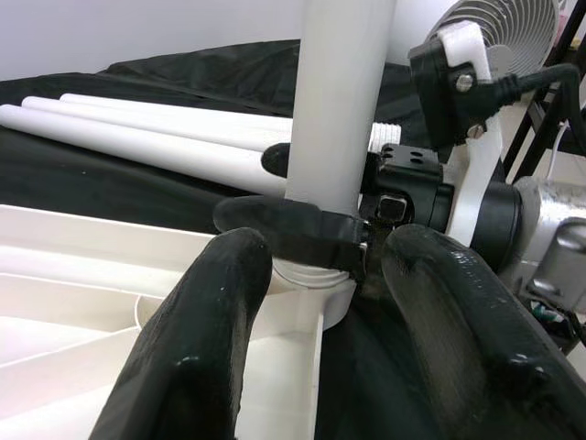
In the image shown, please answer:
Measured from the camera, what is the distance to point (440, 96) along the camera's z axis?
0.441ft

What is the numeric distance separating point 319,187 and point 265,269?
0.226 ft

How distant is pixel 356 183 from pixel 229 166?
16.9cm

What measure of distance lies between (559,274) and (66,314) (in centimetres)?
24.1

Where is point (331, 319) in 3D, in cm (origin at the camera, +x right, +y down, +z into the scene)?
(2.0, 5.5, 20.2)

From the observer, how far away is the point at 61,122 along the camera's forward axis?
34.5cm

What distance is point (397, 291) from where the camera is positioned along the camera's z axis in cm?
9.1

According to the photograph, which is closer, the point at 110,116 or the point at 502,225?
the point at 502,225

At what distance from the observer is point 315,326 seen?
19.1cm

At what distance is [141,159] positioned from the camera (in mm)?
333

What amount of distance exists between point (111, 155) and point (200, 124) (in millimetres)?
87

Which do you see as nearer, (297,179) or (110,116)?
(297,179)

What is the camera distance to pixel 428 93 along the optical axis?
0.14 m

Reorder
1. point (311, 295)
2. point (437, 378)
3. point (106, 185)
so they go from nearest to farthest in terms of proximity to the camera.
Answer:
point (437, 378) → point (311, 295) → point (106, 185)

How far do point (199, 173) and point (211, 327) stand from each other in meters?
0.27

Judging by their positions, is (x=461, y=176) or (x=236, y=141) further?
(x=236, y=141)

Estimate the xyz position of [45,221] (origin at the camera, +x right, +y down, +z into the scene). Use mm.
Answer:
(-148, 2, 223)

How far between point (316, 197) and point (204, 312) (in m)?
0.10

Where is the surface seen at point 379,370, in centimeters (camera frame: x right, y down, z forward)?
(4.4, 8.1, 19.8)

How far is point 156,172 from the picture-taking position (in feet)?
1.08

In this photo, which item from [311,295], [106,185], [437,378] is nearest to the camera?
[437,378]

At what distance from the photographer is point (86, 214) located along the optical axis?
0.29 metres

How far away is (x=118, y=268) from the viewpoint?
235 mm
